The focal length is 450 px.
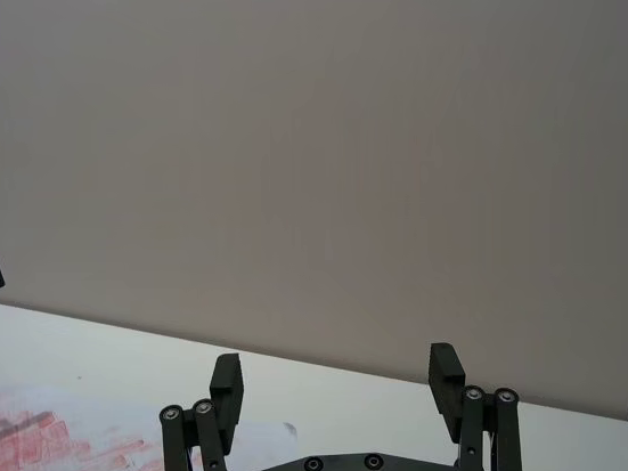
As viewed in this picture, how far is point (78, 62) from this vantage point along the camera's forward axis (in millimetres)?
413

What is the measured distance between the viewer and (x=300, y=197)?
0.40 meters

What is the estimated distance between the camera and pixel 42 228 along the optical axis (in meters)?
0.50

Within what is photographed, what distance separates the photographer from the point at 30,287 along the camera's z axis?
54.1 cm

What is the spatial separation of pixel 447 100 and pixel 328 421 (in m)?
0.27

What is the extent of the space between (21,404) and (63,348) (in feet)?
0.22

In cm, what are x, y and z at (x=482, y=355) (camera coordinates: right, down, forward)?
(15.1, 10.7, 39.4)

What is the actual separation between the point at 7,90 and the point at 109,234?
165mm

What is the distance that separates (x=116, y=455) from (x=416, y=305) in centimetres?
27.2

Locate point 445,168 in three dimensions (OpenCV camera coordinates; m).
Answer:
(0.101, -0.052, 0.345)

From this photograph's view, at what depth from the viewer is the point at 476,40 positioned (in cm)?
30.6

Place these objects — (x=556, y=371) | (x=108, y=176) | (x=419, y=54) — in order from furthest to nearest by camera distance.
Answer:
(x=108, y=176)
(x=556, y=371)
(x=419, y=54)

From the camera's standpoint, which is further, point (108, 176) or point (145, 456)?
point (108, 176)

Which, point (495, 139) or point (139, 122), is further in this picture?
point (139, 122)

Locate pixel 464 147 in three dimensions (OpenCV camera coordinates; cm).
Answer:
(11.3, -6.6, 33.5)

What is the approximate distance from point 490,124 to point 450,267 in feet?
0.39

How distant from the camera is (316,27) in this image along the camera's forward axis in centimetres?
33.7

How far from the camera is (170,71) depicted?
0.39 meters

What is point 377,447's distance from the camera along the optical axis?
0.35 metres

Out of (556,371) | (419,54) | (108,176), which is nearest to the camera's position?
(419,54)

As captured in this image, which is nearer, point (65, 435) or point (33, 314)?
point (65, 435)

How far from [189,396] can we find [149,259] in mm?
154

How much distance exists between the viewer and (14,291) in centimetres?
55.1
